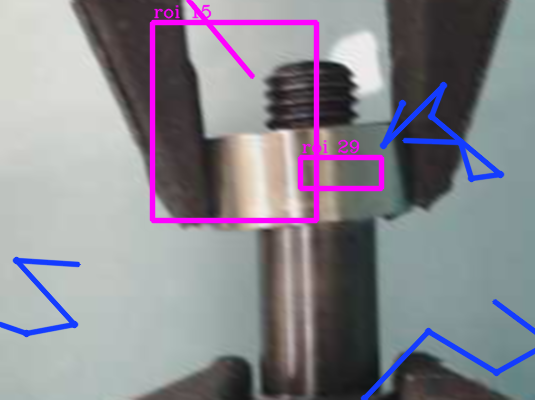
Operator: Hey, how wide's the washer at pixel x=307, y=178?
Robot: 0.4 inches
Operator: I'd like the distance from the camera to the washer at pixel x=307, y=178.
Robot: 6.1 inches
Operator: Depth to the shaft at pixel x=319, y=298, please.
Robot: 6.2 inches
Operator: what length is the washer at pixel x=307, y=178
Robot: 0.9 inches
